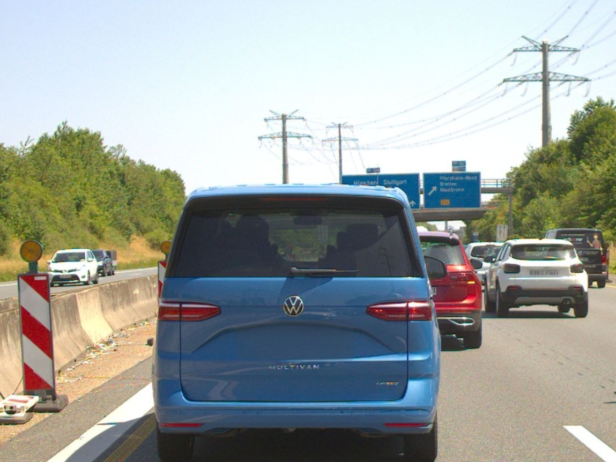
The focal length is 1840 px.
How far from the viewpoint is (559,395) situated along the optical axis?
1756cm

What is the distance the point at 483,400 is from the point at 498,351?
739cm

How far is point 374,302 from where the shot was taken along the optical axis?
1150 centimetres

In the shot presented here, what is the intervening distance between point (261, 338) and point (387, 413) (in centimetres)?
92

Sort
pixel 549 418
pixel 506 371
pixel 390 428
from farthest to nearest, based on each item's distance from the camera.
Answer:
pixel 506 371 → pixel 549 418 → pixel 390 428

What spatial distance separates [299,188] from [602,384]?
25.3 ft

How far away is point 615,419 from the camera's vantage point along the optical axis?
15.2 metres

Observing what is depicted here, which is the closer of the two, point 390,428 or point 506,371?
point 390,428

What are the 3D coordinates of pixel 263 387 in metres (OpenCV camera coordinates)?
(-0.28, 0.98, 11.52)

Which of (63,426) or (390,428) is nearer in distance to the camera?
(390,428)

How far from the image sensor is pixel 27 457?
12.7 m

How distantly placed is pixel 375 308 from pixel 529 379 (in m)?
8.50

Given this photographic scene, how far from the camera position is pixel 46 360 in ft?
53.5

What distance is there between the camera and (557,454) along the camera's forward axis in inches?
509

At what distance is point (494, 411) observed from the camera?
16.1 metres

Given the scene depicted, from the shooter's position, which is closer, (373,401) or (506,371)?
(373,401)

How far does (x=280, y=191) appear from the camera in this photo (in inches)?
466

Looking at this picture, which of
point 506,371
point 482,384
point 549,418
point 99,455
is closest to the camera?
point 99,455

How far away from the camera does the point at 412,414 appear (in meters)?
11.4

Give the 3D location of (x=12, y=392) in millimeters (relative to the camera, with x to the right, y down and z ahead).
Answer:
(-2597, 1410, 16203)

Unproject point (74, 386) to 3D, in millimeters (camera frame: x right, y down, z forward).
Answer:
(-2400, 1582, 18919)

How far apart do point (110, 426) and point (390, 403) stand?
3912 millimetres

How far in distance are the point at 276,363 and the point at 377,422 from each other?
0.73m
